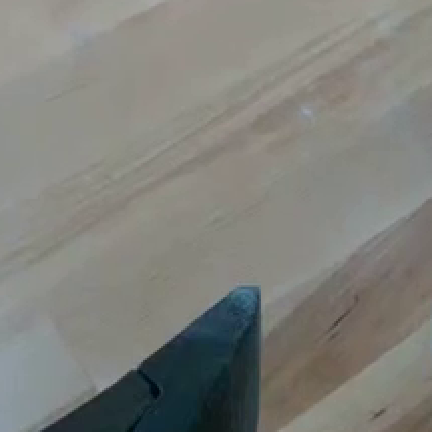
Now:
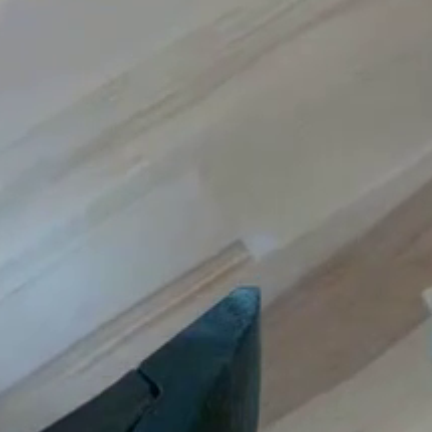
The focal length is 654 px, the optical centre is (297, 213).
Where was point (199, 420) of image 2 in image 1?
on the gripper
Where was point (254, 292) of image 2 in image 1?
moved
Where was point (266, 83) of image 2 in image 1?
[124, 232]
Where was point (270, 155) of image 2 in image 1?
[127, 302]
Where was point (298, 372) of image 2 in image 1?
out of view
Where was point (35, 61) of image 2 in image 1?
out of view
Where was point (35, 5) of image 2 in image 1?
out of view
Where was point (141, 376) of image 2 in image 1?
on the gripper
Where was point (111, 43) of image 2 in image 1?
out of view
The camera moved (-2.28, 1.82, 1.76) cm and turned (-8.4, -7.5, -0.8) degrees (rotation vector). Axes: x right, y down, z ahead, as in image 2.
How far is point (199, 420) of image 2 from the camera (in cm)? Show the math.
Match in image 1: it moves with the camera, so can't triangulate
Depth ≈ 6.5 cm
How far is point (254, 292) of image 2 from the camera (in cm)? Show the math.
Match in image 1: it moved, so can't triangulate
Depth ≈ 11.5 cm
